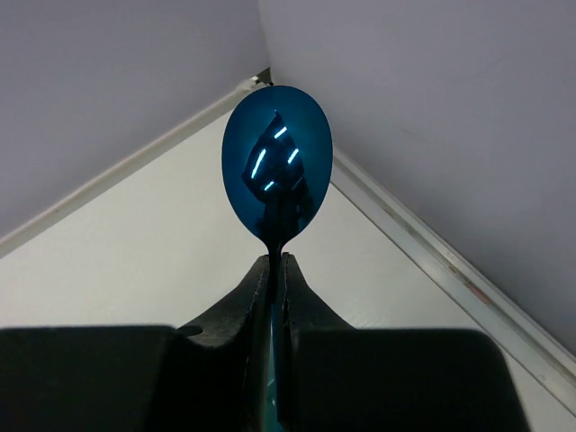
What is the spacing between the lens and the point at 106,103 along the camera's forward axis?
0.427 meters

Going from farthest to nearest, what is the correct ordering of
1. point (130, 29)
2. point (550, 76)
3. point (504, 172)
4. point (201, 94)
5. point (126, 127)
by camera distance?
1. point (201, 94)
2. point (126, 127)
3. point (130, 29)
4. point (504, 172)
5. point (550, 76)

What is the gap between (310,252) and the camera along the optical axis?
0.398 metres

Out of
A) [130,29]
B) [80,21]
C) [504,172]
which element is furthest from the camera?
[130,29]

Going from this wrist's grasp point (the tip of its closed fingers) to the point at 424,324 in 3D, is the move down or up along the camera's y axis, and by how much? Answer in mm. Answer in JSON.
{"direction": "down", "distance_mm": 86}

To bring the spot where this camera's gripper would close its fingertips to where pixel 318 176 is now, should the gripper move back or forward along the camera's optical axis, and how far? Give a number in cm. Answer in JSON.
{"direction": "back", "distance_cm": 1.8}

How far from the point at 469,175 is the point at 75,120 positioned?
0.437 meters

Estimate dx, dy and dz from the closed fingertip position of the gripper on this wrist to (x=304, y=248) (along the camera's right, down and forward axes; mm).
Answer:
(22, 15, 252)

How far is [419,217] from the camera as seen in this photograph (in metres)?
0.432

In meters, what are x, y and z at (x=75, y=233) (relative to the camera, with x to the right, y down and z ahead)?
(-0.267, 0.019, 0.438)

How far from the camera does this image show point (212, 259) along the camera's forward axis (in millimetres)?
404

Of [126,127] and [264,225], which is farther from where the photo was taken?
[126,127]

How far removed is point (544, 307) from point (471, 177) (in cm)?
15.1

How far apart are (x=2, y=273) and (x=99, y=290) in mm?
133

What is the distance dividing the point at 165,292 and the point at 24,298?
16.8cm

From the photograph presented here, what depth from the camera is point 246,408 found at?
6.3cm

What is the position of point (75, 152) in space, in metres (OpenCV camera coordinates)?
(-0.271, -0.083, 0.445)

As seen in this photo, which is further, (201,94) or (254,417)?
(201,94)

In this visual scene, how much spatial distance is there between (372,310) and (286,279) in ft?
0.895

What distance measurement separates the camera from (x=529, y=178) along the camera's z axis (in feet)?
0.915

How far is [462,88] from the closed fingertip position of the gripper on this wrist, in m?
0.230

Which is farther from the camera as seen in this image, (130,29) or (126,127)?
(126,127)

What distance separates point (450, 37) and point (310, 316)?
0.867ft

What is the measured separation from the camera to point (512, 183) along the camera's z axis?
29.4 centimetres

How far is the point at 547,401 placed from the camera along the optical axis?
312mm

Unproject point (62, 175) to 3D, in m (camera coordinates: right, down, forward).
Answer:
(-0.294, -0.056, 0.455)

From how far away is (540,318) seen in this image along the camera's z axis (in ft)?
1.177
